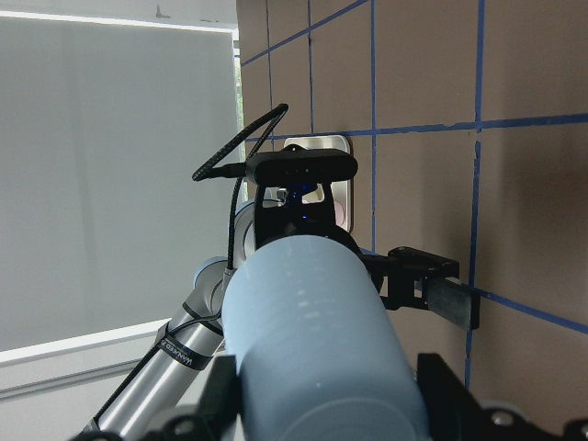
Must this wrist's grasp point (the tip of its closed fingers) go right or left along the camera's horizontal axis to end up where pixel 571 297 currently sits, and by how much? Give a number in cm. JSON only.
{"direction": "right", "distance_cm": 31.2}

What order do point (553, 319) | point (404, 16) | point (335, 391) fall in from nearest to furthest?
point (335, 391), point (553, 319), point (404, 16)

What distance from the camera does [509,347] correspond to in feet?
1.920

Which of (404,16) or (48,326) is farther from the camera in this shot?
(48,326)

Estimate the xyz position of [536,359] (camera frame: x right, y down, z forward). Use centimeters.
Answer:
(31.2, 17.8, 55.0)

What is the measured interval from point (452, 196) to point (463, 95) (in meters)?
0.147

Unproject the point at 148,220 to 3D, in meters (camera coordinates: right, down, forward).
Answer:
(-0.710, -0.005, 2.067)

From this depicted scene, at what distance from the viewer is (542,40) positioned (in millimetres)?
493

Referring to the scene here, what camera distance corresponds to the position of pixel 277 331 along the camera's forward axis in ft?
0.443

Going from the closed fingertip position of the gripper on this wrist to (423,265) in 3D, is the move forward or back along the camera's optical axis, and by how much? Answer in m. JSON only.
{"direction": "forward", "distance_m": 0.179}

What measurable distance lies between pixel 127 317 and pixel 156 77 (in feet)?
3.825

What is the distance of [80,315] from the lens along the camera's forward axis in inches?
79.09

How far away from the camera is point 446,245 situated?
2.186ft

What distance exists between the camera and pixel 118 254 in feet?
6.663

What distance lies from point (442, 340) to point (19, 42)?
6.392 ft

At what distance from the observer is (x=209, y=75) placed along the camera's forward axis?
82.44 inches

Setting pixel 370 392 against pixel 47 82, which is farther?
pixel 47 82

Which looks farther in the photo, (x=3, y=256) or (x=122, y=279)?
(x=122, y=279)

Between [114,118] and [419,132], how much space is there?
163.8 centimetres

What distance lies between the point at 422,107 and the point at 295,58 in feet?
1.513

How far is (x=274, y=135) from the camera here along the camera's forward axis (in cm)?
119.8

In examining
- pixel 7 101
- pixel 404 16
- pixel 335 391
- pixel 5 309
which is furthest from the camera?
pixel 5 309

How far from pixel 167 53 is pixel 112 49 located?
239 millimetres

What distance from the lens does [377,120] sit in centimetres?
78.4

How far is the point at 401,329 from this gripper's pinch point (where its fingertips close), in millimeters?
672

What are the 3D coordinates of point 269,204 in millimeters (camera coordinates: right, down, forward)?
(-21, -15, 355)

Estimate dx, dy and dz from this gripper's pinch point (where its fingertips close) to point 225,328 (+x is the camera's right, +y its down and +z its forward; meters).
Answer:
(-0.040, -0.016, 0.009)
